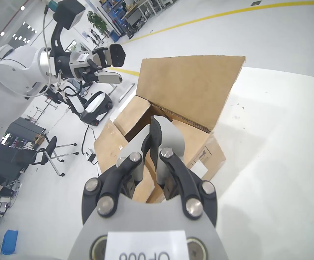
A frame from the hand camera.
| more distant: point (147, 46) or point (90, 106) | point (147, 46) |
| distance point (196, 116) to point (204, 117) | 1.6 cm |
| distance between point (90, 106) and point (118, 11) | 450.5 cm |
